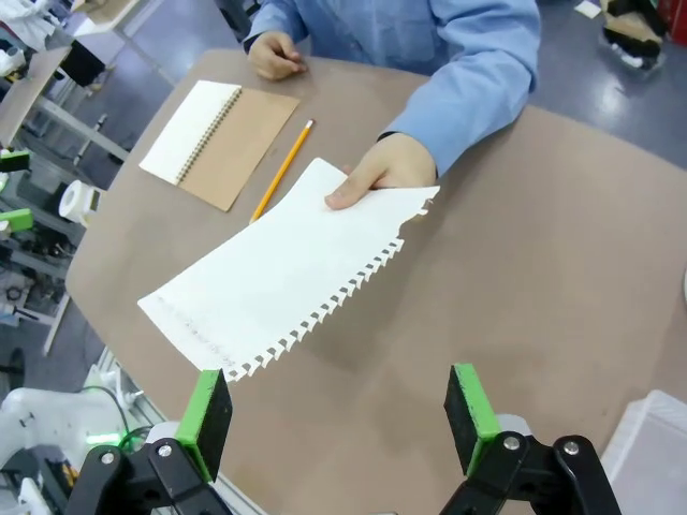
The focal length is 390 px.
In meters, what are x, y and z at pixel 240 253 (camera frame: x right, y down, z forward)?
(-0.084, -0.012, 0.311)

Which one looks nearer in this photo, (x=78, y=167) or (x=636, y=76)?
(x=636, y=76)

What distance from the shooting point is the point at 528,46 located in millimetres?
402

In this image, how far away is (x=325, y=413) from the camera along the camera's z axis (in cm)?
41.0

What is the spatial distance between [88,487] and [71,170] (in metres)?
3.21

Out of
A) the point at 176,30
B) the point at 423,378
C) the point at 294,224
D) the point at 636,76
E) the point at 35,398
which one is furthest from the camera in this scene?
the point at 176,30

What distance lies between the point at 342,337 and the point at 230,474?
0.23 meters

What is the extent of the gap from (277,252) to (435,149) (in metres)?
0.17

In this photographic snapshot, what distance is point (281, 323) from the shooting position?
24.3 cm

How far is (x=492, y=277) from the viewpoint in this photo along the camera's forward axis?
0.39 meters

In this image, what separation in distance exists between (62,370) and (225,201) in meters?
2.39

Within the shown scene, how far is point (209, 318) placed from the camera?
0.851ft

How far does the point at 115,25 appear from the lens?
1.18 meters

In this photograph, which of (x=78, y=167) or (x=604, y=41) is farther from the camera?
(x=78, y=167)

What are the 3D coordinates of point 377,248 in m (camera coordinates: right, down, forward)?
(0.024, -0.014, 0.273)

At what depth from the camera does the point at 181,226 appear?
1.888 ft

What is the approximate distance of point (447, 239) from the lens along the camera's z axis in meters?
0.42

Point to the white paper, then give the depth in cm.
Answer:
[281, 277], 27.8 cm
